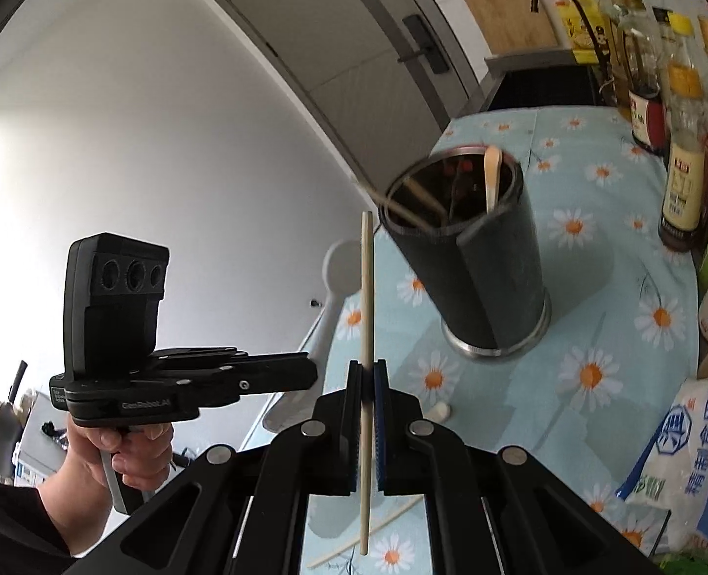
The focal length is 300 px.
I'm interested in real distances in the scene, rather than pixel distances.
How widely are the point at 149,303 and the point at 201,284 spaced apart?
1.258 metres

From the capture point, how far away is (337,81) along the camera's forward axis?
1.214m

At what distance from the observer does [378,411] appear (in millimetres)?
90

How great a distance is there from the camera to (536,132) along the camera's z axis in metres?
0.431

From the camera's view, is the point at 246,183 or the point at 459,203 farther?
the point at 246,183

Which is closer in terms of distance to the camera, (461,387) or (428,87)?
(461,387)

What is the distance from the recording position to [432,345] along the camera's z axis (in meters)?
0.307

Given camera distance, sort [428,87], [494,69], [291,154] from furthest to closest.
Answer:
1. [291,154]
2. [428,87]
3. [494,69]

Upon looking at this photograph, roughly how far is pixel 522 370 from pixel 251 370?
22.6cm

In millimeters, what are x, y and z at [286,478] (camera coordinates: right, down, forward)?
(-16, 44, 59)

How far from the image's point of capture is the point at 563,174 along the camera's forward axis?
0.339 m

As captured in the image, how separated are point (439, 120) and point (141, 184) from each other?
1.341m

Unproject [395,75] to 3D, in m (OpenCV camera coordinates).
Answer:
(0.170, -0.921, 1.060)

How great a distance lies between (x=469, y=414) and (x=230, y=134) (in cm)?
151.6

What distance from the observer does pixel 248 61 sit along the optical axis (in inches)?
47.19

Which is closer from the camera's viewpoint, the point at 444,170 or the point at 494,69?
the point at 444,170

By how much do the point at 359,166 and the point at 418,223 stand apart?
1619 mm

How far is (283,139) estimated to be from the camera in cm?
145.5

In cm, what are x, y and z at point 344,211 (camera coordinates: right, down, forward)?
(-5.9, -46.7, 182.0)

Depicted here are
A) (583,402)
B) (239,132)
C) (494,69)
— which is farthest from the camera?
(239,132)

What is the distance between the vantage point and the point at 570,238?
0.279 metres

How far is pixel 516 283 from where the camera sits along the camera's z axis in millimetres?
192

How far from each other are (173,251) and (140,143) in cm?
53.1
